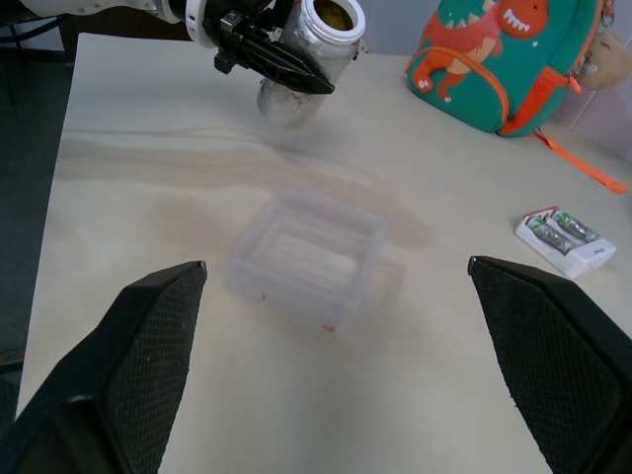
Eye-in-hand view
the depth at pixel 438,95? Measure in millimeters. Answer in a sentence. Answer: From the viewpoint of this photo, pixel 438,95 is 660mm away.
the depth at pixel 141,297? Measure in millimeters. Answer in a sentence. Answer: From the viewpoint of this photo, pixel 141,297 is 72mm away.
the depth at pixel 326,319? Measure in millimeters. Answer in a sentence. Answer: From the viewpoint of this photo, pixel 326,319 is 289mm away.
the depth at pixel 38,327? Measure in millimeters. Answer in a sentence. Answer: From the viewpoint of this photo, pixel 38,327 is 243mm away.
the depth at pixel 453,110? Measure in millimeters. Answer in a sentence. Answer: From the viewpoint of this photo, pixel 453,110 is 651mm away.
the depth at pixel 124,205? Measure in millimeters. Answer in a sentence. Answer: From the viewpoint of this photo, pixel 124,205 is 342mm away.
